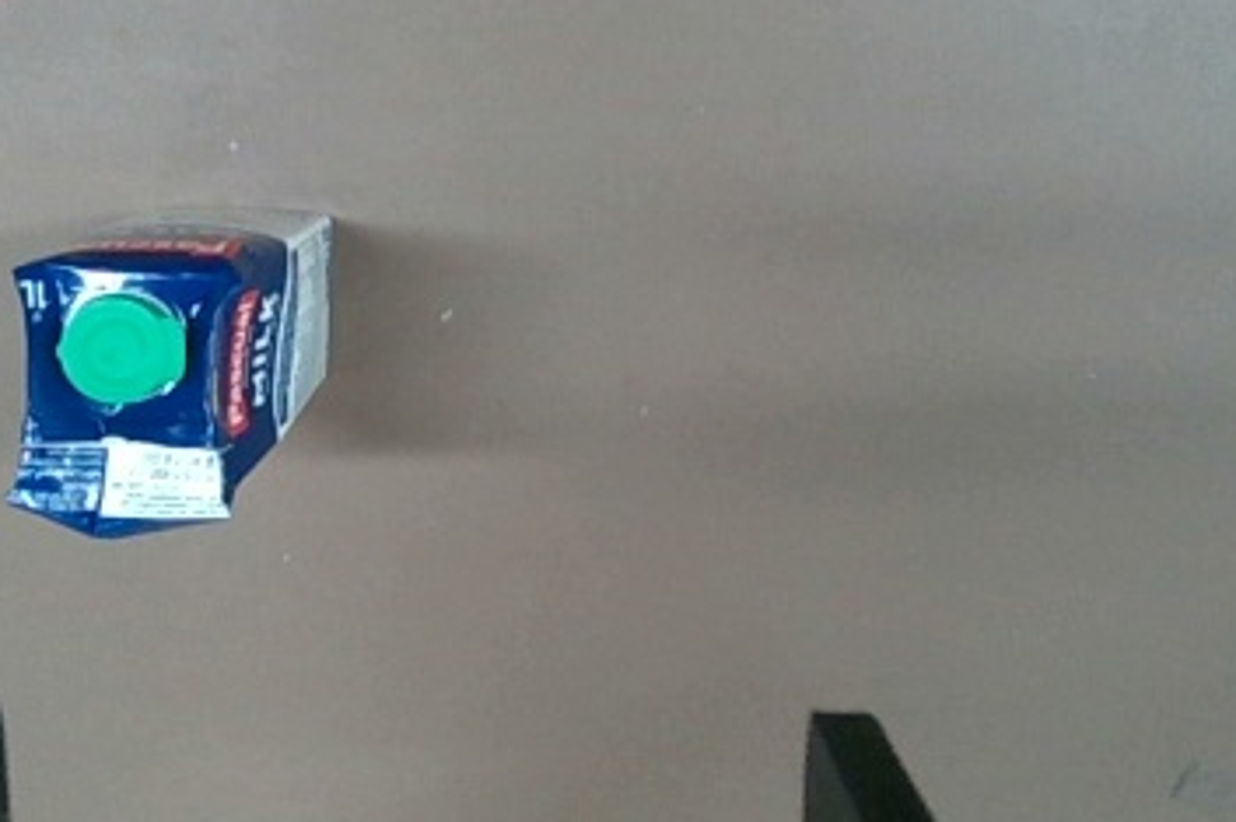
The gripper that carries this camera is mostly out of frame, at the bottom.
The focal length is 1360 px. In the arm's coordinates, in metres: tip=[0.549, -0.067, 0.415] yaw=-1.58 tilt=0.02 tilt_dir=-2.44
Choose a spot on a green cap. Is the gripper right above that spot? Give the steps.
Green cap: pixel (117, 337)
Where the gripper would land: (456, 325)
Error right in the picture: about -0.092 m
Error up in the picture: about 0.026 m
Picture right, in the arm's axes = (cos(yaw), sin(yaw)) = (cos(-1.58), sin(-1.58)) = (-0.009, -1.000)
Picture up, in the arm's axes = (-sin(yaw), cos(yaw)) = (1.000, -0.009)
Move = error right * picture right + error up * picture up = -0.092 * (-0.009, -1.000) + 0.026 * (1.000, -0.009) = (0.027, 0.092) m
Target = tip + move = (0.549, -0.067) + (0.027, 0.092) = (0.576, 0.025) m
Length of the move = sqrt(0.027^2 + 0.092^2) = 0.096 m
Lined up (within 0.02 m)? 0.096 >= 0.02, so no
